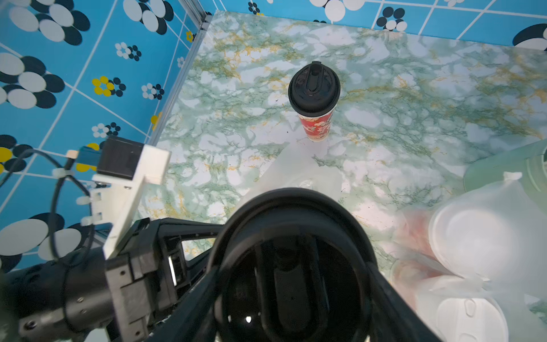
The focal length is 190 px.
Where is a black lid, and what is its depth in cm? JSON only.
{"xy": [314, 86], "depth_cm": 31.1}
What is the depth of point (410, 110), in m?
0.46
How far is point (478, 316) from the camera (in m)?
0.21
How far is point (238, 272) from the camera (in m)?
0.08
